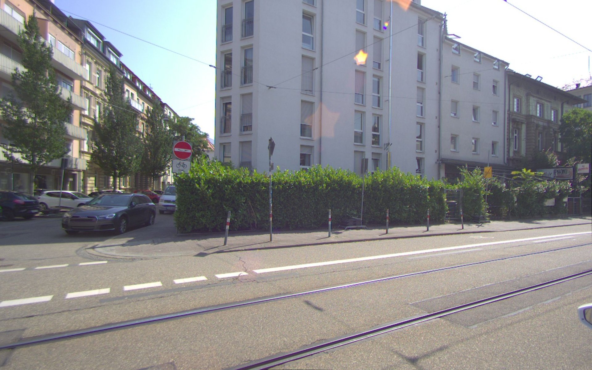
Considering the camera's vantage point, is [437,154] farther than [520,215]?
Yes

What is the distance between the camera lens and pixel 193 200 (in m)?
9.99

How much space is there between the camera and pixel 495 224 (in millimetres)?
15286

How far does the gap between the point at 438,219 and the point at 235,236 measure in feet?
38.3

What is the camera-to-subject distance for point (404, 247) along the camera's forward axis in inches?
327

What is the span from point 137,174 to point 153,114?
444 inches

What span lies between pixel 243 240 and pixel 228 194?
2.24 meters

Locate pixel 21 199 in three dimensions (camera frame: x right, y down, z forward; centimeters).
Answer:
(-1390, 58, 1521)

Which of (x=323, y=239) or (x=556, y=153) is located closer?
(x=323, y=239)

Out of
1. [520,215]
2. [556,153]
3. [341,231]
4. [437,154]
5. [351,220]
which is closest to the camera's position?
[341,231]

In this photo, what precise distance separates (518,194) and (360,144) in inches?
434

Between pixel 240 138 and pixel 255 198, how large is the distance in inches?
300

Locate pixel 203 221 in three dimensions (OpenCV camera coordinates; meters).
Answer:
(-3.10, 1.07, 9.95)

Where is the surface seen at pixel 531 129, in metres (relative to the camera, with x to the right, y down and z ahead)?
(25.24, -6.00, 32.89)

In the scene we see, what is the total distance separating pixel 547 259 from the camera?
6726 millimetres

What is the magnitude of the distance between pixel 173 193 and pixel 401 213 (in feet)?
48.6

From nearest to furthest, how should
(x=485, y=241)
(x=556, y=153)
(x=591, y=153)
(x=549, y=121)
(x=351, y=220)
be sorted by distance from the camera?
(x=485, y=241), (x=351, y=220), (x=591, y=153), (x=556, y=153), (x=549, y=121)

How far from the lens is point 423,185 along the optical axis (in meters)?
15.7

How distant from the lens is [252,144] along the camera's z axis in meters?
17.3

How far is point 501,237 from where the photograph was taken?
10.4 m

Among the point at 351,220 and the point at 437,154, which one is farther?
the point at 437,154

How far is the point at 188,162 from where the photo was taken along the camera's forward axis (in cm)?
1026

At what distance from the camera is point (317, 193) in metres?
12.3
